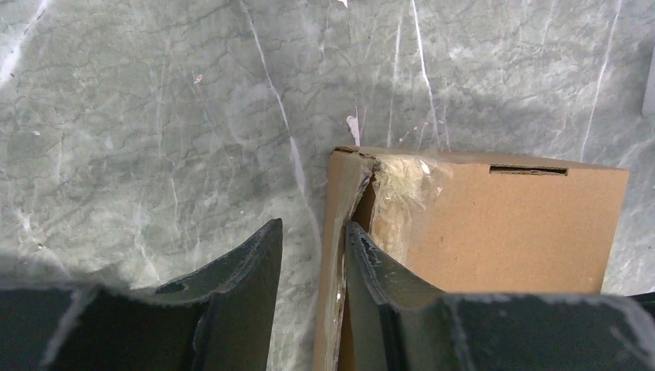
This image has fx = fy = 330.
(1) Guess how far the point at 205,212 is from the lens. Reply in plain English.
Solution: Measured from the camera, the point at 205,212 is 178mm away.
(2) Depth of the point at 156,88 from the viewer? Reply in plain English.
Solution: The point at 156,88 lies at roughly 159mm from the camera.
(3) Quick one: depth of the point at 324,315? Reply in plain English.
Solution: Seen from the camera, the point at 324,315 lies at a depth of 196mm.
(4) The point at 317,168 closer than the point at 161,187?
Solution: no
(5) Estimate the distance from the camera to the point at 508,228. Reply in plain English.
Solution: The point at 508,228 appears at a camera distance of 182mm.
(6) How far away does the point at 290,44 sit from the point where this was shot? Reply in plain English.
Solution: Seen from the camera, the point at 290,44 lies at a depth of 179mm.
